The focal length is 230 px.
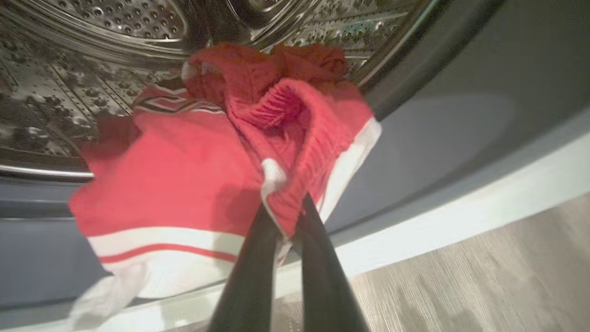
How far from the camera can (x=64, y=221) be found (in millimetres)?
147

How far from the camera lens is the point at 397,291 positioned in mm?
491

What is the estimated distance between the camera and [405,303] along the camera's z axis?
48.0 centimetres

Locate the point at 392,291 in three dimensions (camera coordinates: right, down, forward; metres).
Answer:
(0.215, 0.278, 0.489)

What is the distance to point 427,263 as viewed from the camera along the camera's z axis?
54.1 cm

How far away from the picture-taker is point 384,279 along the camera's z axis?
0.502 metres

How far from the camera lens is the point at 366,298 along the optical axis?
1.561 ft

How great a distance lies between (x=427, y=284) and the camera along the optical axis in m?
0.511

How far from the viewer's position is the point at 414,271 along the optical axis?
523mm

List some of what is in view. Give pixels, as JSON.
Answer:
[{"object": "red clothes", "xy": [215, 156]}]
